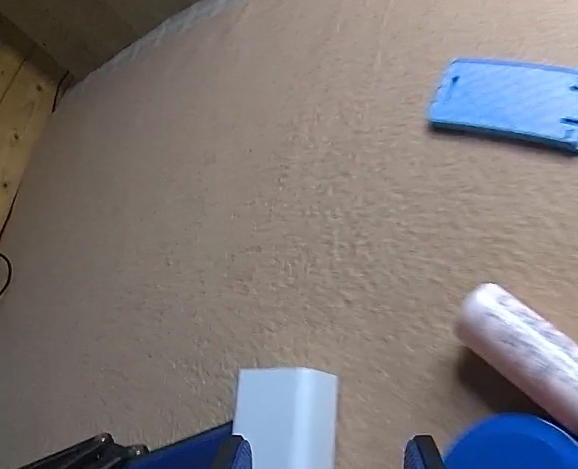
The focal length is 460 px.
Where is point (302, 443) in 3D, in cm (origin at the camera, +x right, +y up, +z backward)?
(0.4, -7.0, -14.2)

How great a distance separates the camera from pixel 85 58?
548mm

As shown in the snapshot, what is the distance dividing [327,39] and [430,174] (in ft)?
0.445

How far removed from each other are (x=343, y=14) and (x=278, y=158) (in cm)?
11.3

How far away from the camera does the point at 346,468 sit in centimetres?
15.2

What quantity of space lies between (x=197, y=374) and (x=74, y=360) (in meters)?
0.156

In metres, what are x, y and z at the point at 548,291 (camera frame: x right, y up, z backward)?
(0.086, -0.016, -0.134)

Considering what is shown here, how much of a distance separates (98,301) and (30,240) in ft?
0.767

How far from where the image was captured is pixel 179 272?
26.3 centimetres

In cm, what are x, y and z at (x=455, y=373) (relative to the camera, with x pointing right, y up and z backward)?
(5.7, -4.6, -14.3)

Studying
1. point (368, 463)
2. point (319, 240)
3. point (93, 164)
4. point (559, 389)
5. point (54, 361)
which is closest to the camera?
point (559, 389)

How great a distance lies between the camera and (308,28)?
287 millimetres

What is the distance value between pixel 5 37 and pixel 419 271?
70.4 centimetres

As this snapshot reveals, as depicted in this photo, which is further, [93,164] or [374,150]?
[93,164]

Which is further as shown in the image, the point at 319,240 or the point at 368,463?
the point at 319,240

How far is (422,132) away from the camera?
0.636 ft

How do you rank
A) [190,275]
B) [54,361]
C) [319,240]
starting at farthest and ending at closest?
[54,361], [190,275], [319,240]

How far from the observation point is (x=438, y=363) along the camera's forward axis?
148 millimetres

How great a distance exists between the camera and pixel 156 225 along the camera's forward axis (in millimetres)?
299

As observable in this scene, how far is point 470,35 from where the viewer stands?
201 mm

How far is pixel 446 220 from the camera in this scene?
6.65 inches

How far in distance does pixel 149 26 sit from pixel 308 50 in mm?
288

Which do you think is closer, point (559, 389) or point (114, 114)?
point (559, 389)
